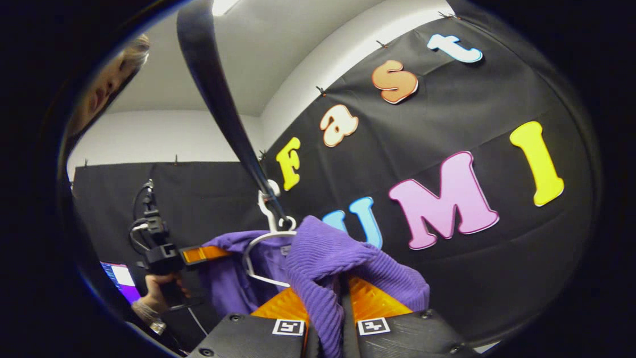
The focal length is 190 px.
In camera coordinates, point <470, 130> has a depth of 40.2 centimetres.
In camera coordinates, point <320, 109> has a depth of 95.7 centimetres.
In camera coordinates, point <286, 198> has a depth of 113.9 centimetres.
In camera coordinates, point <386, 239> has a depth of 60.0 centimetres.
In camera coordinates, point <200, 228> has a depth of 105.8 centimetres.
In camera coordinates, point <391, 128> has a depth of 63.0 centimetres.
